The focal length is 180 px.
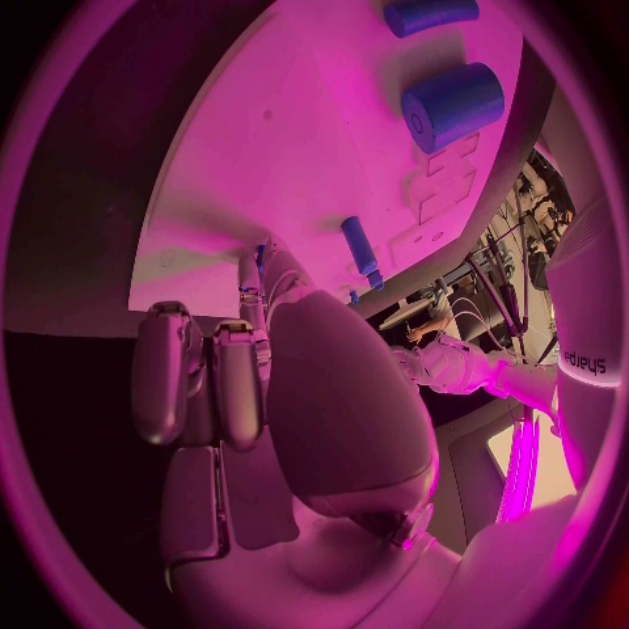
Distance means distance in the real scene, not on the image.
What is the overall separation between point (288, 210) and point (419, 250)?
261 mm

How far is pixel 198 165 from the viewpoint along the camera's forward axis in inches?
2.60

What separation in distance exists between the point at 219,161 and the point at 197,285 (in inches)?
4.33

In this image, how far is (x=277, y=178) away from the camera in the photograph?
9.2 cm

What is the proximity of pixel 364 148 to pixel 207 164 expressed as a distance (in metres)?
0.093

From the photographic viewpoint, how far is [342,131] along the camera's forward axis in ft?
0.257

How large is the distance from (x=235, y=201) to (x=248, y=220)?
0.70 inches

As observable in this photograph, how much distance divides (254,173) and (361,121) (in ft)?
0.213

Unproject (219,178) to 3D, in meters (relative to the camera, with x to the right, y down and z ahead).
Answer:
(-0.049, -0.058, 0.077)

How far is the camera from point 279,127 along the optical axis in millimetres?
67

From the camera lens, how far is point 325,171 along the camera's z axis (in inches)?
3.87

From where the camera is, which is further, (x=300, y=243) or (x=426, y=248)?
(x=426, y=248)

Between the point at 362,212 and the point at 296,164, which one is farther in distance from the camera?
the point at 362,212

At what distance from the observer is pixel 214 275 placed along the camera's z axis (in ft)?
0.486

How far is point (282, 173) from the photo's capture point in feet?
0.297

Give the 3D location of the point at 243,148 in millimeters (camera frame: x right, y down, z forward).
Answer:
(-33, -65, 69)

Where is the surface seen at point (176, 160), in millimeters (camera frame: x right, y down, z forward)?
(-64, -59, 58)

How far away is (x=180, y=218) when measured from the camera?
0.086 m

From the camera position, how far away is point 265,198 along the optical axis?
0.101 m

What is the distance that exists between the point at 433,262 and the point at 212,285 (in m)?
0.491

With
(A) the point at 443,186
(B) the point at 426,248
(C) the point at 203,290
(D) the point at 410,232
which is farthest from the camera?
(B) the point at 426,248

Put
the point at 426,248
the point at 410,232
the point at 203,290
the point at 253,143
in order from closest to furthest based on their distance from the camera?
the point at 253,143, the point at 203,290, the point at 410,232, the point at 426,248

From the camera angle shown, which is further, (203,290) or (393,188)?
(203,290)
